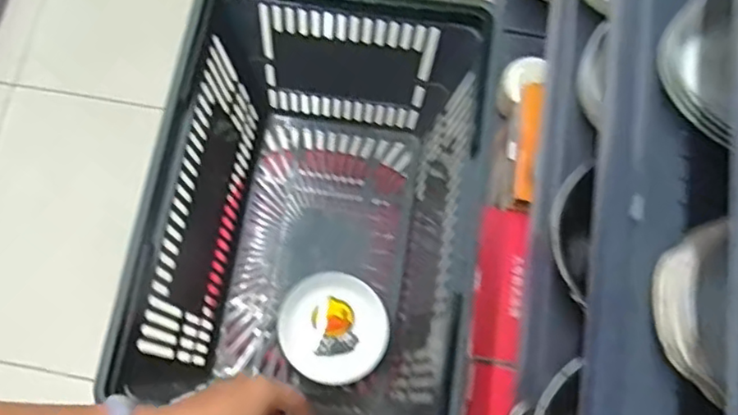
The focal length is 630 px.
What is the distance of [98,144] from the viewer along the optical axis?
4.820 feet

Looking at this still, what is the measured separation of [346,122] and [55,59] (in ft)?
3.060

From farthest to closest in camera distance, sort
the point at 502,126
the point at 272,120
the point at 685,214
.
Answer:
the point at 502,126
the point at 272,120
the point at 685,214

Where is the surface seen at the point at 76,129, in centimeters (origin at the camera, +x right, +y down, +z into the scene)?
(-69.1, -18.4, 144.3)

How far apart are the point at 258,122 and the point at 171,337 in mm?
326

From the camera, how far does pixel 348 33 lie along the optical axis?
28.16 inches

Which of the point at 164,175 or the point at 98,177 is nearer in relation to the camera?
the point at 164,175

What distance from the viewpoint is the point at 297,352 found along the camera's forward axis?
0.747 m

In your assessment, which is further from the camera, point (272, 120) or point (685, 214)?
point (272, 120)

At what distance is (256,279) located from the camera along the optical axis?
2.713 ft

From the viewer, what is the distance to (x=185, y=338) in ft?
2.271

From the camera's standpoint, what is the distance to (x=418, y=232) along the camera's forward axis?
2.697 feet

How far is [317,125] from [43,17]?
930mm

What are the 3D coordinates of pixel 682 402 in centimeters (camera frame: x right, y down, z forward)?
(26.5, 16.6, 56.3)

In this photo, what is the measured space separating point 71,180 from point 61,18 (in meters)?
0.377

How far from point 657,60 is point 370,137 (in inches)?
14.28

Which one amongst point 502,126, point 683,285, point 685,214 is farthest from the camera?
point 502,126

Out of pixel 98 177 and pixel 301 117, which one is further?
pixel 98 177

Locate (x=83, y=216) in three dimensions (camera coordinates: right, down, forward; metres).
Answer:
(-0.681, 0.020, 1.451)

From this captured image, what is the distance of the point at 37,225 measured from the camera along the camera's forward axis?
1.390 m

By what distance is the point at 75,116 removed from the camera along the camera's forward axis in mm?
1446

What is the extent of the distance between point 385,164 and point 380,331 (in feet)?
0.793

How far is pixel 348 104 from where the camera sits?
851 millimetres
